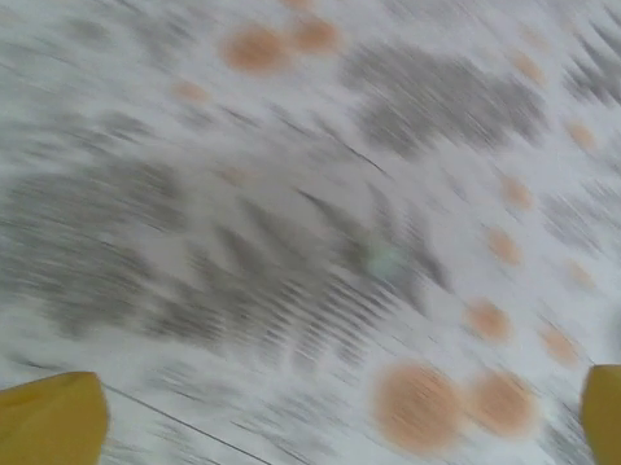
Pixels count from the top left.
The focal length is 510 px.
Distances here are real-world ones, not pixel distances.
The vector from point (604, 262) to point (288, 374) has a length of 0.180 meters.
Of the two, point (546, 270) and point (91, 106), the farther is point (91, 106).
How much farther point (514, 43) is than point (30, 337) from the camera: 0.070 meters.
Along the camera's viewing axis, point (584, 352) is 0.250 meters out.
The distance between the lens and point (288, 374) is 0.250 meters.
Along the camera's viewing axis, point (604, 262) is 0.268 meters out.
